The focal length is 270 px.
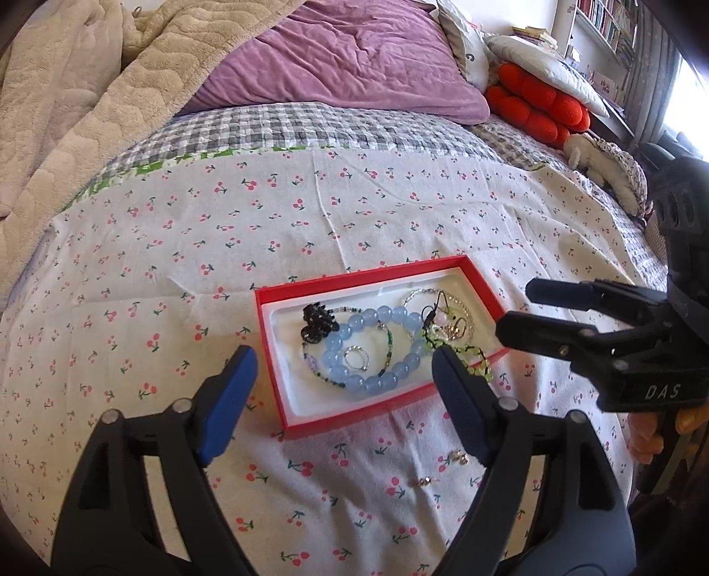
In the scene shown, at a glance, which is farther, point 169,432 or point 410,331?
point 410,331

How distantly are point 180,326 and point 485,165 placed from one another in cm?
49.0

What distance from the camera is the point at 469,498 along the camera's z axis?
0.465ft

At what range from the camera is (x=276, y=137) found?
1.092ft

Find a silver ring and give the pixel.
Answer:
(356, 358)

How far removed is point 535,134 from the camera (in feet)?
2.043

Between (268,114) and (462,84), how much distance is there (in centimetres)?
54.1

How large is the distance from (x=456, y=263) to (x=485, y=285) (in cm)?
3.3

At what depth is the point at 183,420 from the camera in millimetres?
63

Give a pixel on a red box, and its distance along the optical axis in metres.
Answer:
(354, 276), 0.193 metres

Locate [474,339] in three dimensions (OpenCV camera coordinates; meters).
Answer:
(0.105, 0.047, 0.196)

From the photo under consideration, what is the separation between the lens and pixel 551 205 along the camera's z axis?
394 mm

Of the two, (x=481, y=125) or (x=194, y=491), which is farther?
(x=481, y=125)

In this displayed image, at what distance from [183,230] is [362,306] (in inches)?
7.98

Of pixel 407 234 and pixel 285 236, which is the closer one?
pixel 285 236

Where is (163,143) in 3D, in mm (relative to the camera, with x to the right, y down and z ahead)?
(-268, -204, 305)

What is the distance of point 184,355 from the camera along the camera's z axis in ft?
0.584

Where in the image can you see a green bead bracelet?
[480, 367]

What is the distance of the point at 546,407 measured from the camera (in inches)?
7.33

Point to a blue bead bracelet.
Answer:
(361, 321)

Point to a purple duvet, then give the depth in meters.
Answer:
[354, 58], 0.459 meters

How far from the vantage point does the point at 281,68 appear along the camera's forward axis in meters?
0.417
